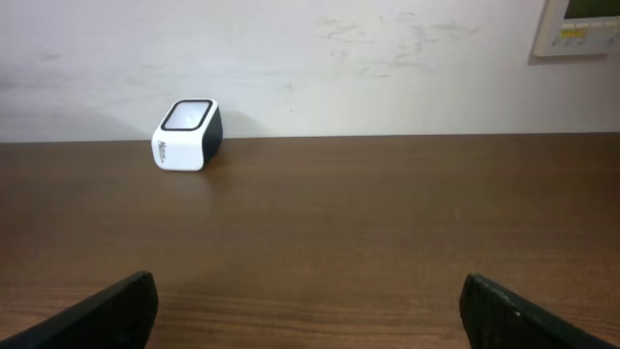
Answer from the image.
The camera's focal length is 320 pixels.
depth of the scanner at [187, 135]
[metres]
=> It's about 0.507 m away.
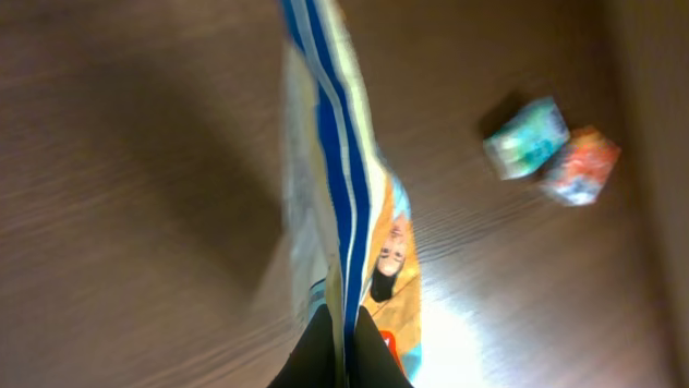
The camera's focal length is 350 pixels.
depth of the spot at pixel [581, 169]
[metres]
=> It's about 0.387 m away.
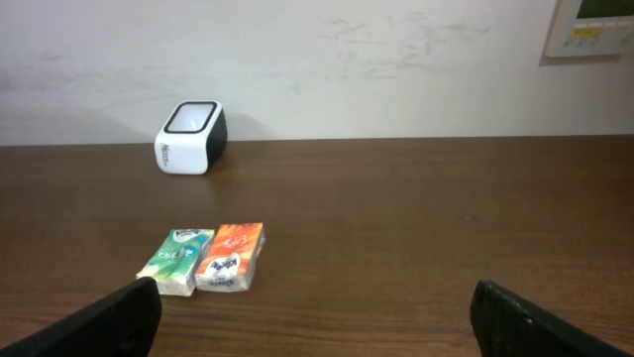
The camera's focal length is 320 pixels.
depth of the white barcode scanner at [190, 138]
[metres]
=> It's about 0.505 m away.
